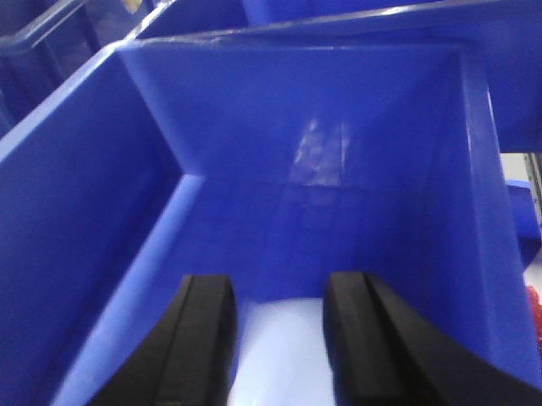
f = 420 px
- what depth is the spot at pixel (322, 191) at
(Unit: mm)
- around 488 mm
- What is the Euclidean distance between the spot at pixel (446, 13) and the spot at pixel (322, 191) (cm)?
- around 21.7 cm
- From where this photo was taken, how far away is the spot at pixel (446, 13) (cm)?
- around 36.4 cm
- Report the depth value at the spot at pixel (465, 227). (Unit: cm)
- around 24.7 cm
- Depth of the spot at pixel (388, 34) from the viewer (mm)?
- around 379 mm
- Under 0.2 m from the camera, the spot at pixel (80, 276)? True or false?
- false
